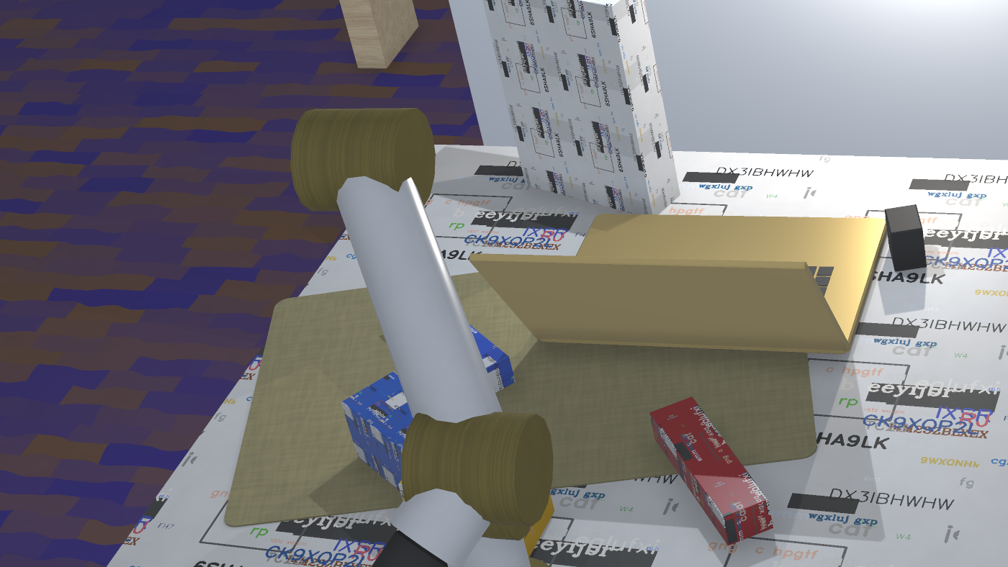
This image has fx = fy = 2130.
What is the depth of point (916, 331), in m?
2.238
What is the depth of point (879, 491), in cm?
204.8
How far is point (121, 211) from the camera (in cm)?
400.2
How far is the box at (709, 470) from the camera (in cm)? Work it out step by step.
Actual size ≈ 5.5 cm
Opposite edges: (687, 486), (734, 454)
Apparent size = √((734 - 687)² + (486 - 454)²) = 57 px
Distance from the camera = focal length × actual size / apparent size = 2130 × 5.5 / 57 = 205.5 cm
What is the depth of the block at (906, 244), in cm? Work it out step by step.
Actual size ≈ 6.9 cm
Opposite edges: (901, 206), (910, 269)
Apparent size = √((910 - 901)² + (269 - 206)²) = 64 px
Distance from the camera = focal length × actual size / apparent size = 2130 × 6.9 / 64 = 229.6 cm
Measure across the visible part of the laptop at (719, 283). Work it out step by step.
Actual size ≈ 42.5 cm
Opposite edges: (485, 279), (870, 286)
Apparent size = √((870 - 485)² + (286 - 279)²) = 385 px
